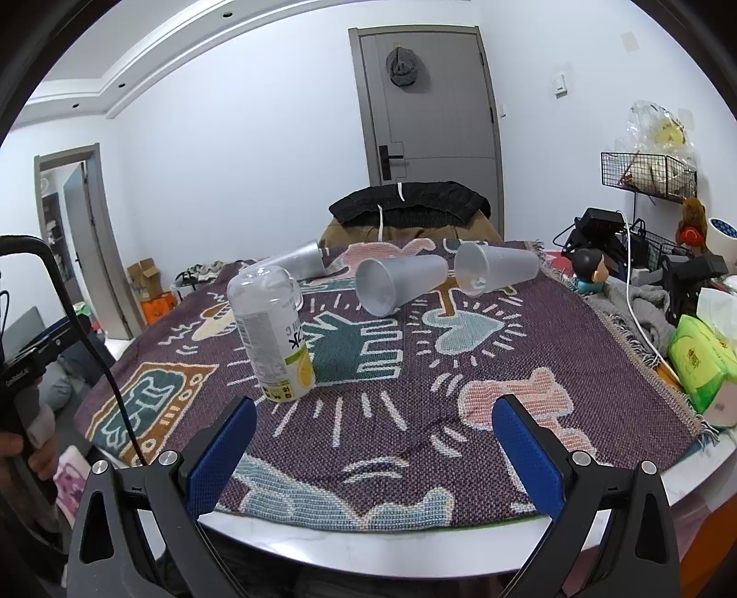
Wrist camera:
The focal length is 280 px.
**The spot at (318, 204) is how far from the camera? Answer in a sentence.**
The z-distance from the camera to the spot at (318, 204) is 1.79m.

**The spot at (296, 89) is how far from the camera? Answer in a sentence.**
The z-distance from the camera to the spot at (296, 89) is 1.39m.

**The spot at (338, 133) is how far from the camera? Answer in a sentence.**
The z-distance from the camera to the spot at (338, 133) is 1.55m.

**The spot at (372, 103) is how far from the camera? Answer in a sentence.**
The z-distance from the camera to the spot at (372, 103) is 1.43m.

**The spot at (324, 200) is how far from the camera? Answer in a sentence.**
The z-distance from the camera to the spot at (324, 200) is 1.78m.

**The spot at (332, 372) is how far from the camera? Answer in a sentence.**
The z-distance from the camera to the spot at (332, 372) is 0.31m.

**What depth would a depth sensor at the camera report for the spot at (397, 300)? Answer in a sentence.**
The spot at (397, 300) sits 0.39m from the camera.

